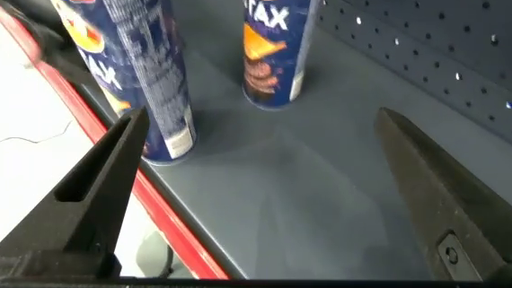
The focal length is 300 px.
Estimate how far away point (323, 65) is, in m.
0.353
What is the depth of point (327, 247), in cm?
24.2
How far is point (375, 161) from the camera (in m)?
0.286
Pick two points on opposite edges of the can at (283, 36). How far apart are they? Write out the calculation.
Actual size: about 5.7 cm
Endpoints: (243, 36), (310, 36)
Size in pixels = 310 - 243 = 67 px
